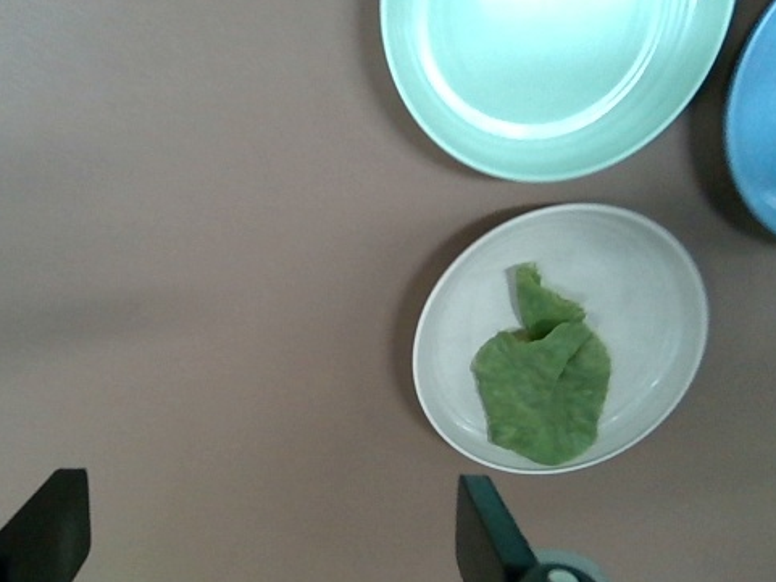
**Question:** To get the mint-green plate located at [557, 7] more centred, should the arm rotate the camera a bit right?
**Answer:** yes

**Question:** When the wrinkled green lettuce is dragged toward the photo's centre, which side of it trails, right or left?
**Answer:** right

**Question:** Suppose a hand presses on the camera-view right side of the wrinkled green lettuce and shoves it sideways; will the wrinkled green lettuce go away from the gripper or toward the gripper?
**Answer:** toward the gripper

